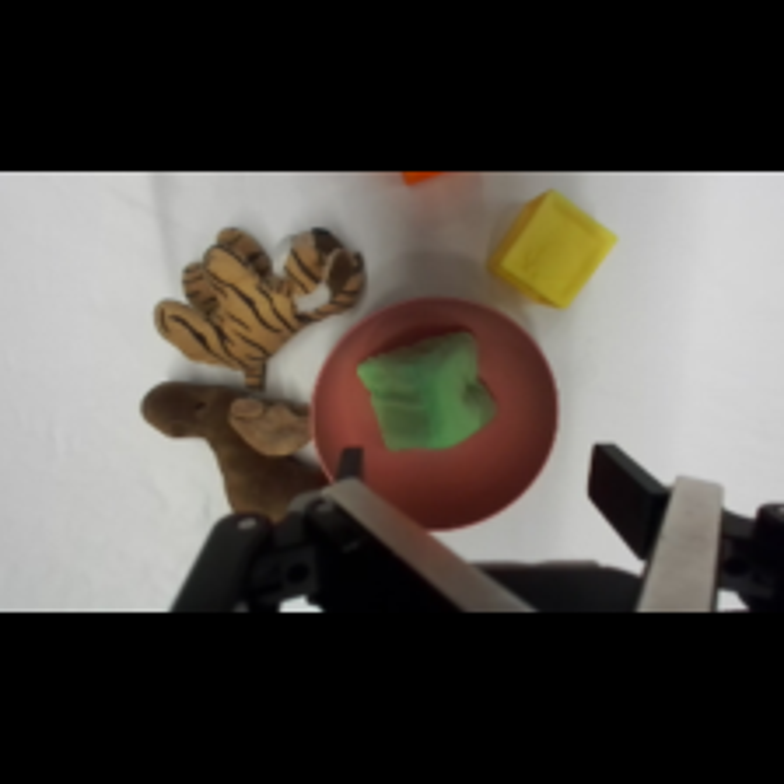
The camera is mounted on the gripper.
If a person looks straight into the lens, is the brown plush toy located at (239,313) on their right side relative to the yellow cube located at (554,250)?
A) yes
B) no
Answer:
A) yes
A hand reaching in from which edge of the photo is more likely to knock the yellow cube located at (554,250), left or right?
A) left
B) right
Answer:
B) right
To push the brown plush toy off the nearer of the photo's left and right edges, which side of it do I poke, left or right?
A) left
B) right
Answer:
B) right
